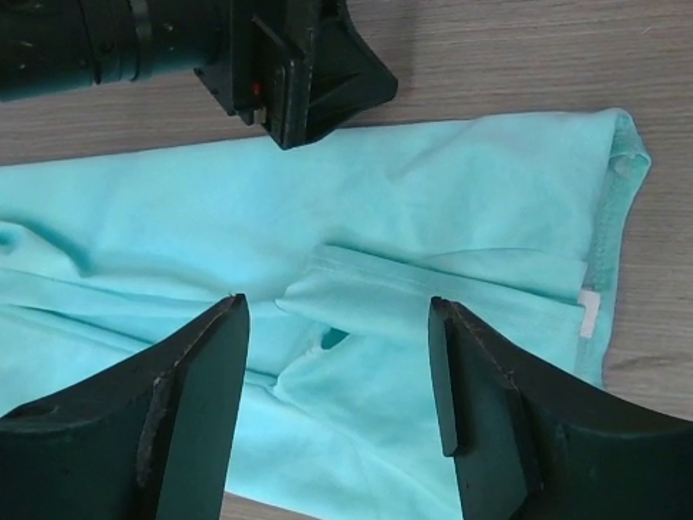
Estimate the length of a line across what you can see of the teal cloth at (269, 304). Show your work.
Real size: about 23.8 cm
Endpoints: (262, 139), (278, 505)
Size in pixels = sqrt((278 - 262)^2 + (505 - 139)^2) = 366 px
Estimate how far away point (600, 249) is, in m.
0.30
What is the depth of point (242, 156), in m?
0.37
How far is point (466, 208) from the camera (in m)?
0.31
